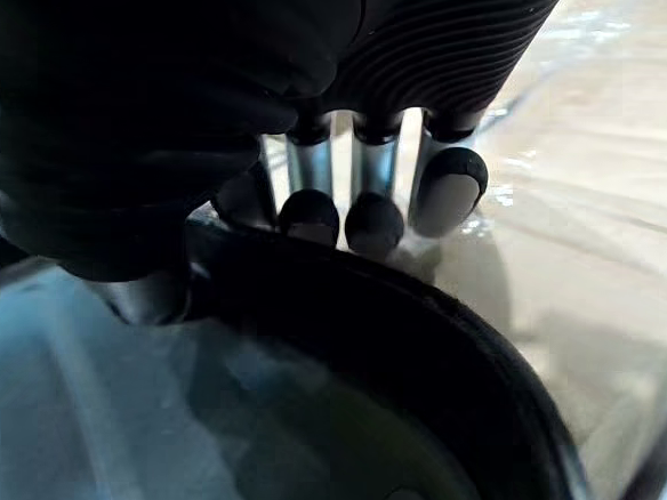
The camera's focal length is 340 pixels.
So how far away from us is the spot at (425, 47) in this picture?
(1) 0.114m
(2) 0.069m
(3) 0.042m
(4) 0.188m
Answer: 2
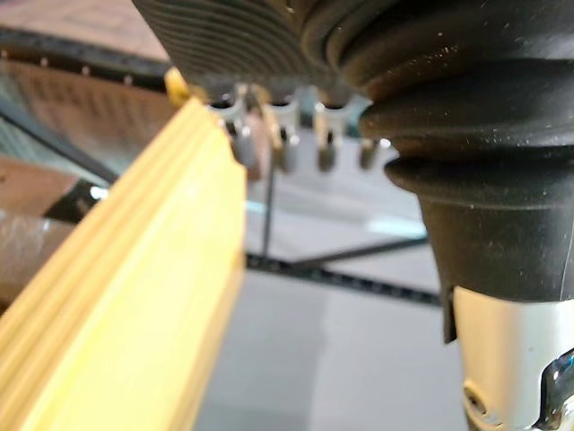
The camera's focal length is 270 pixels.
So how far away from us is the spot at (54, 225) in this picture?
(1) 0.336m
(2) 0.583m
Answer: 1
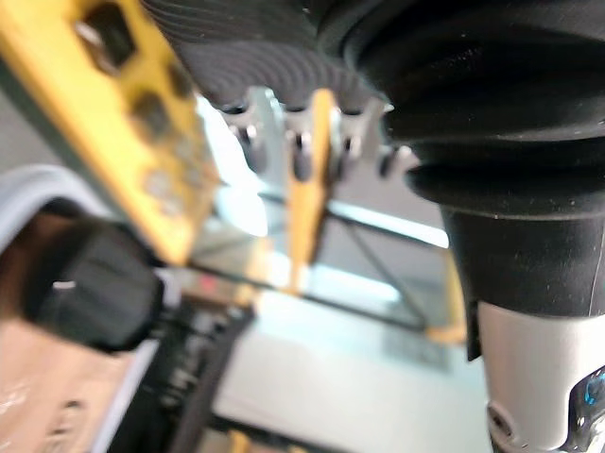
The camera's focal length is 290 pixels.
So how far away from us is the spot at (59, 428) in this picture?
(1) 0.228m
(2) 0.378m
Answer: 2
